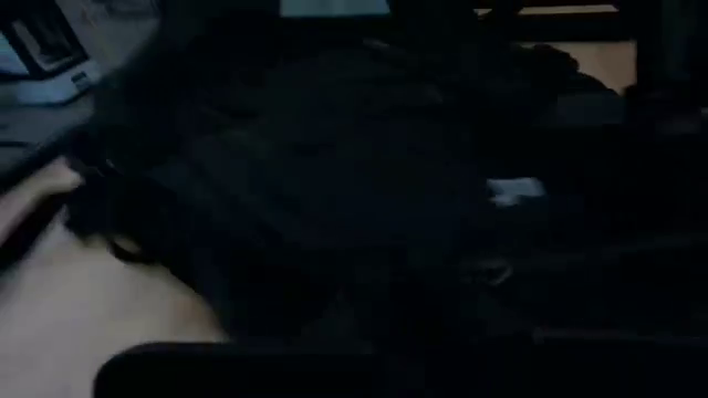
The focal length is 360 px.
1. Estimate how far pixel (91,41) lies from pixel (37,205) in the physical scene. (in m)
about 3.77 metres
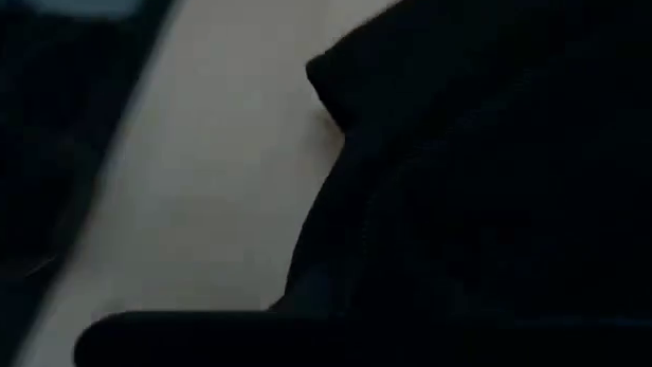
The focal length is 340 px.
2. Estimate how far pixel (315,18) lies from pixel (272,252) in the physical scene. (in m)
about 0.11 metres
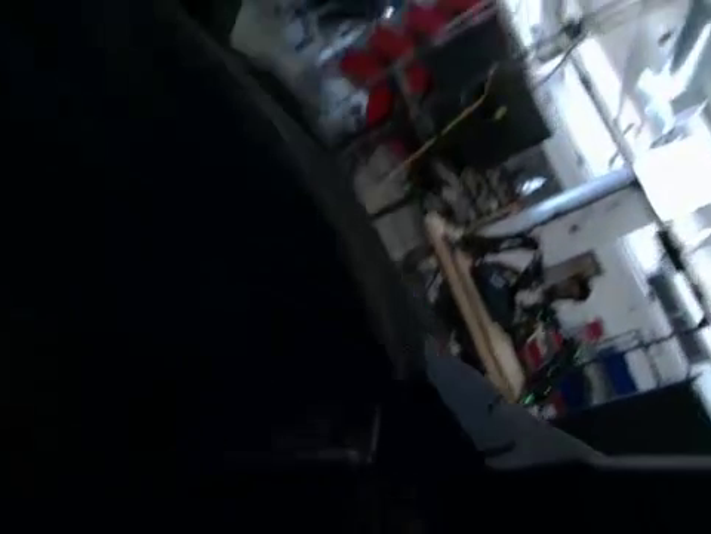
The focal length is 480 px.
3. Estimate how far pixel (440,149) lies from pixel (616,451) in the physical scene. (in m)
about 2.33 metres
